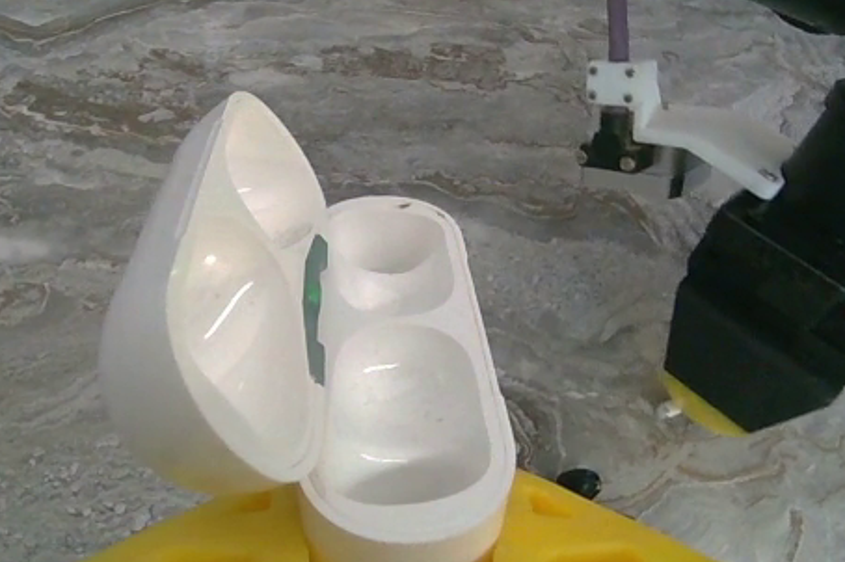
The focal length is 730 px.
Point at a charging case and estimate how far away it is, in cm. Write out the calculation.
Pixel: (293, 337)
Opposite edges: (129, 261), (509, 493)
Span in pixels = √((509 − 129)² + (493 − 261)²) = 445 px
True span ≈ 4.1 cm
Distance = focal length × true span ÷ span in pixels = 730 × 4.1 ÷ 445 = 6.7 cm
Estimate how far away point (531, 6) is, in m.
0.501
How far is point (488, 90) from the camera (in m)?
0.422
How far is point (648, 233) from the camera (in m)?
0.377
